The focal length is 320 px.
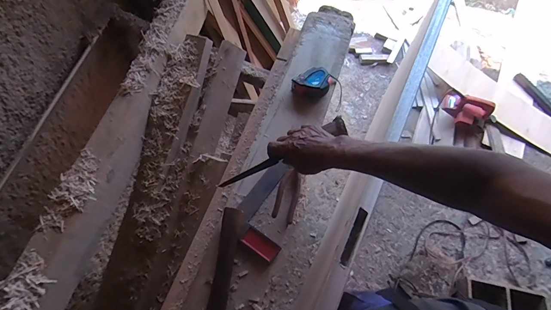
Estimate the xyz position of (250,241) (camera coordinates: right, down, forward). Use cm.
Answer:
(-5.0, 17.3, 63.3)

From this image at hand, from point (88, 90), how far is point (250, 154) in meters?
0.645

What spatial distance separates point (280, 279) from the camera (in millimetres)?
1258

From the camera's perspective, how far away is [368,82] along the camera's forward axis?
1.647 m

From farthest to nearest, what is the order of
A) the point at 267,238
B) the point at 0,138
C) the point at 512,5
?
the point at 512,5 > the point at 0,138 > the point at 267,238

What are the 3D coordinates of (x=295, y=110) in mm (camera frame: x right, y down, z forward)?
(49, -107, 762)

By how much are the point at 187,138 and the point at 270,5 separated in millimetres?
862

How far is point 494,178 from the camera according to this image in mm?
341

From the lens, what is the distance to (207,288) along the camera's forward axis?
1.967ft

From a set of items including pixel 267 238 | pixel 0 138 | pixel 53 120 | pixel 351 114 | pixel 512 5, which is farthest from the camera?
pixel 512 5

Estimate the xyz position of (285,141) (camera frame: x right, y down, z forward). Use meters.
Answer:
(0.017, -0.024, 0.571)

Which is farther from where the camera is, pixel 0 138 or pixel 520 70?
pixel 520 70

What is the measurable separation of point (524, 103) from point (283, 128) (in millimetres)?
1532

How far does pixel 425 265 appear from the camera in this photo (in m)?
1.273

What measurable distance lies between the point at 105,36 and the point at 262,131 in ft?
2.024

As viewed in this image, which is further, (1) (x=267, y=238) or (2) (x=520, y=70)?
(2) (x=520, y=70)

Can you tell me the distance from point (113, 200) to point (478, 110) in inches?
58.25

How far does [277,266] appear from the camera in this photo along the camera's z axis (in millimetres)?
1273

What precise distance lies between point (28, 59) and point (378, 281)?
135.4cm

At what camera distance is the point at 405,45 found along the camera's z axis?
1675 mm

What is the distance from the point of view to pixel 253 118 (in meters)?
0.837

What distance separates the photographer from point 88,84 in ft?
3.294

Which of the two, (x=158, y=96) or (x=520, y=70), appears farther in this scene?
(x=520, y=70)
